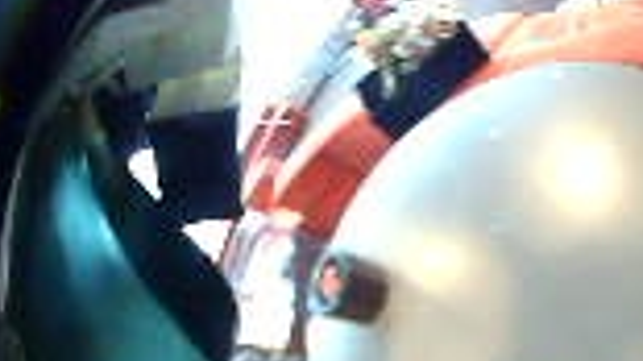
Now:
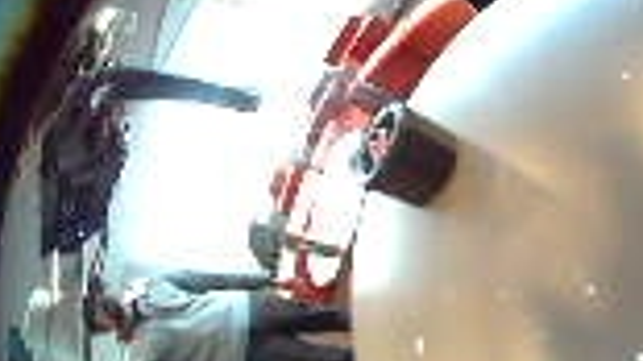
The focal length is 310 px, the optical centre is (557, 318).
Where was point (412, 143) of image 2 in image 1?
[355, 279]
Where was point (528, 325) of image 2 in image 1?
out of view
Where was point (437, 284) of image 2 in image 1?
out of view
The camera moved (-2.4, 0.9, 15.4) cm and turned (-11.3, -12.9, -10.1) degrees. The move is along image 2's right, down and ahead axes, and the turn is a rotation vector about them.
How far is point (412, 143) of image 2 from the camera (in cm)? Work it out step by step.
Same point in image 1: (355, 279)
Lens distortion: too large to triangulate
Depth ≈ 31.3 cm
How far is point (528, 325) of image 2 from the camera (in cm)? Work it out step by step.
Same point in image 1: out of view, so can't triangulate
Depth ≈ 28.3 cm
